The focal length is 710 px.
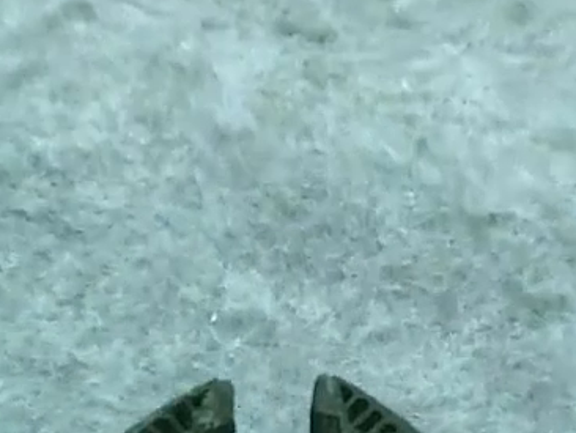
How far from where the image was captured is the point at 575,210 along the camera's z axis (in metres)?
0.16

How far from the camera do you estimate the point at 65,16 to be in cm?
17.3

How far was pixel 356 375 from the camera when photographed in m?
0.15

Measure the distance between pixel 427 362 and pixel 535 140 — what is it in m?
0.06

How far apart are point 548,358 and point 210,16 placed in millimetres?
111

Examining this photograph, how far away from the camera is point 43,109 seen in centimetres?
16.6

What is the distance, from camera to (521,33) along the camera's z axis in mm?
174

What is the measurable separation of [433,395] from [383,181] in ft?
0.16

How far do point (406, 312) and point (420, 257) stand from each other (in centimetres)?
1.3

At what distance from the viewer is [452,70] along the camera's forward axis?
171 millimetres

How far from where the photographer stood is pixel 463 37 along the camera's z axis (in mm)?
173

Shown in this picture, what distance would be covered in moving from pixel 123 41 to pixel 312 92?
0.05 m

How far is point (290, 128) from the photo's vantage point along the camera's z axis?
0.17 metres

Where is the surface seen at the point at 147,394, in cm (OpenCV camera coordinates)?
(-3.0, 3.8, 15.1)

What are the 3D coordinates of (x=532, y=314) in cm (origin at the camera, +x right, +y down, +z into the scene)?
(5.4, 2.2, 15.5)

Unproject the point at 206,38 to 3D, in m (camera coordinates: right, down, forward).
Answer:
(-0.019, -0.042, 0.172)

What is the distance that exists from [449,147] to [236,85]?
0.169 ft

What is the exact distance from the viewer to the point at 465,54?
6.76 inches
